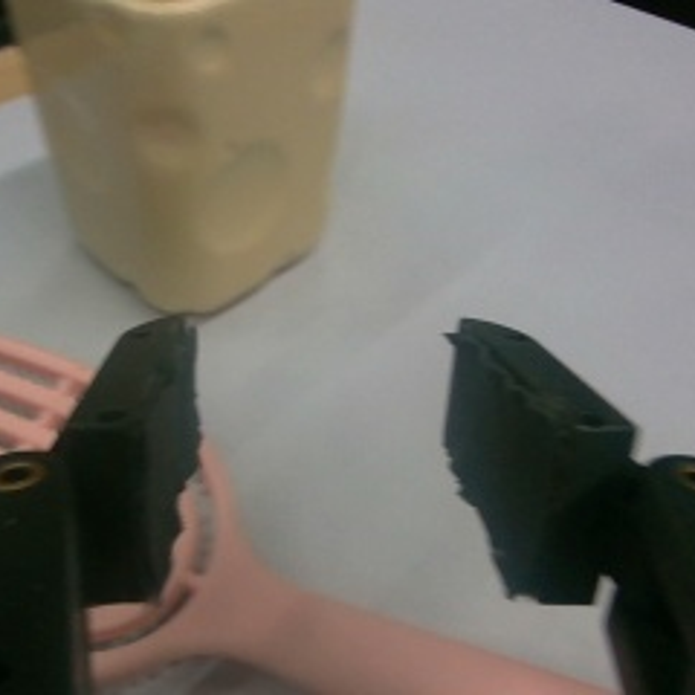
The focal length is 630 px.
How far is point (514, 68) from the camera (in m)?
0.357
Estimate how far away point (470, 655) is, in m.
0.135
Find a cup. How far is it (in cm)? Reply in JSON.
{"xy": [186, 143], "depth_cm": 17.0}
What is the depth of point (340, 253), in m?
0.256
